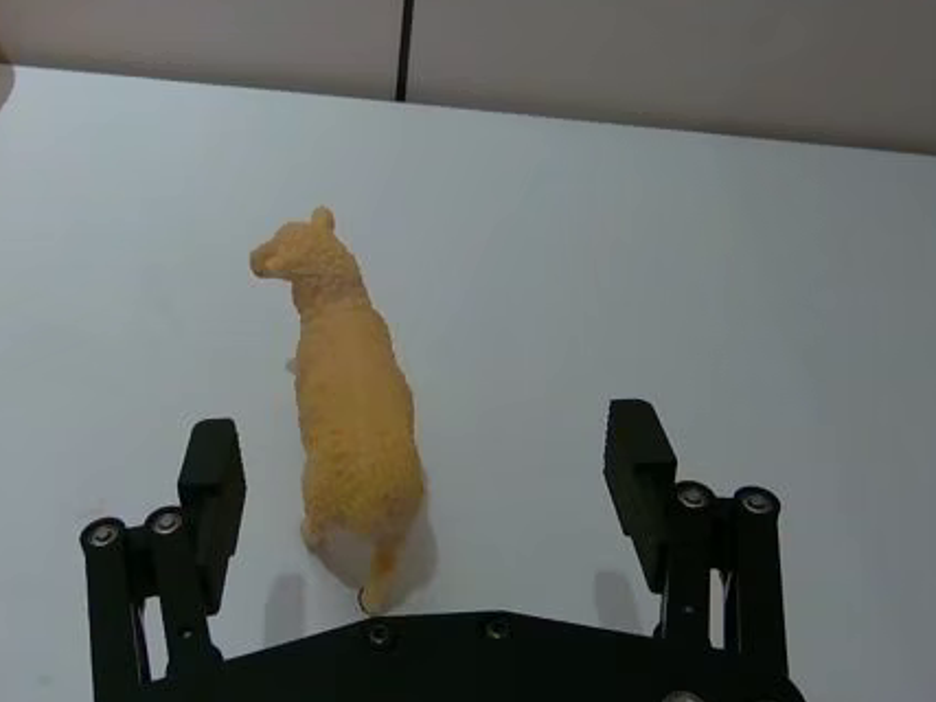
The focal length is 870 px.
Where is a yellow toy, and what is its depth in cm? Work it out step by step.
Position in the image: (364, 481)
Edge pixels: (298, 420), (410, 398)
Span in pixels = sqrt((410 - 298)^2 + (420 - 398)^2) = 114 px
Physical span: about 2.7 cm
Distance = focal length * physical span / span in pixels = 870 * 2.7 / 114 = 20.6 cm
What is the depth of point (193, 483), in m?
0.158
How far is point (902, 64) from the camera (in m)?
0.358
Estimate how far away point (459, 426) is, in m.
0.266
